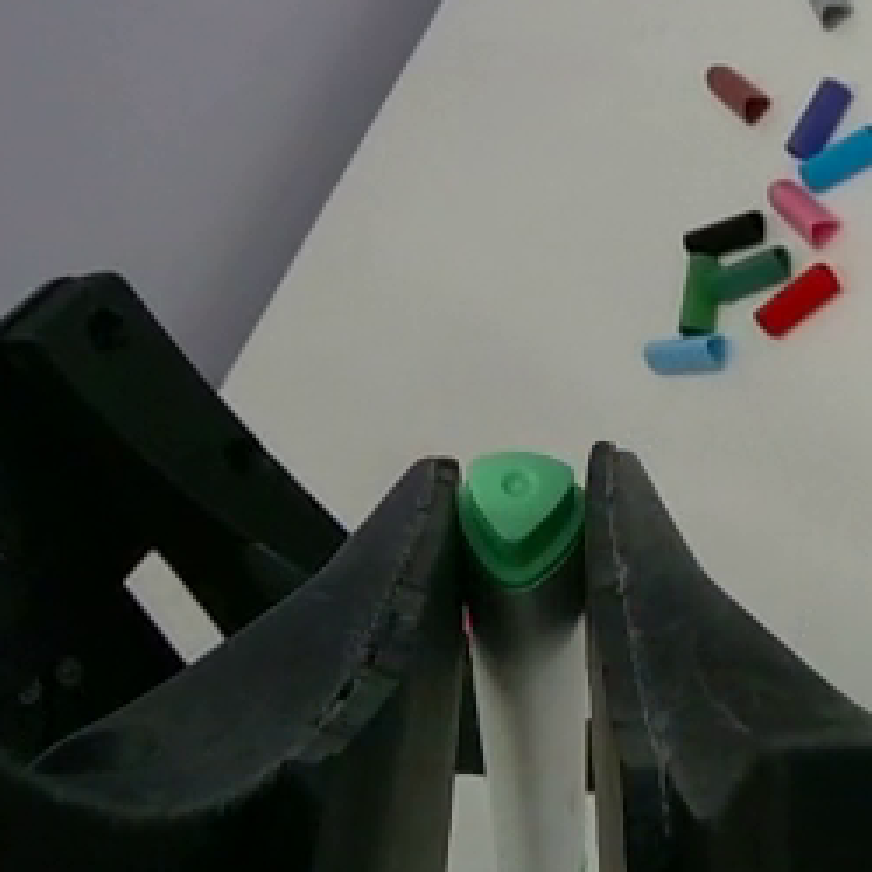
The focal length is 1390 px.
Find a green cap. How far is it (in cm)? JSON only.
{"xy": [520, 509], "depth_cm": 13.1}
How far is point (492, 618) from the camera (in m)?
0.136
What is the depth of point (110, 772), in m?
0.069
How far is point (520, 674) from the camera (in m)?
0.143
